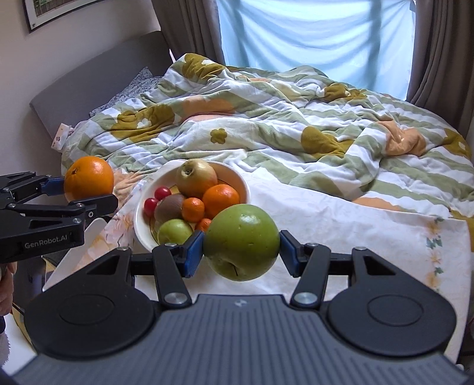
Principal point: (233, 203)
where is the green apple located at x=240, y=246 relative to the camera? answer as x, y, z in centimeters, using x right, y down, z forward.
Answer:
0.1, 3.5, 11.6
